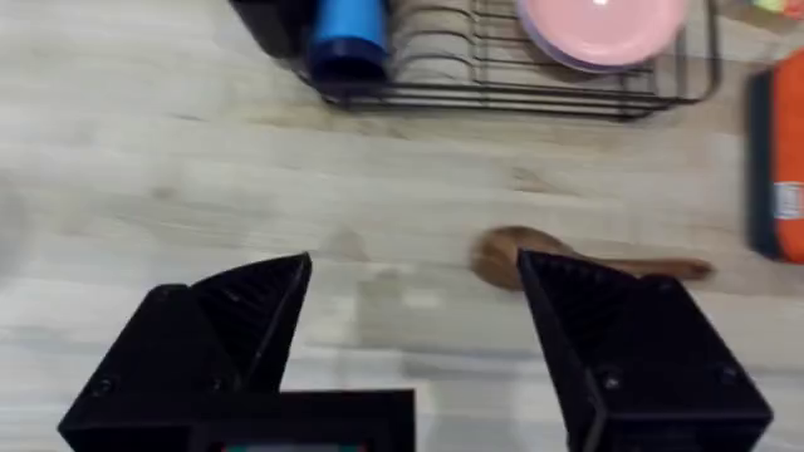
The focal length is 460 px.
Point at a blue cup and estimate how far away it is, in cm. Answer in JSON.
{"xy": [347, 52], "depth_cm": 41.1}
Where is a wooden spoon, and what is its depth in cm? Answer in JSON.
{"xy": [498, 244], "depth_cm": 48.0}
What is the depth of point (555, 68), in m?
0.520
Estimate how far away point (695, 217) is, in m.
0.504
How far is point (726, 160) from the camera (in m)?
0.515
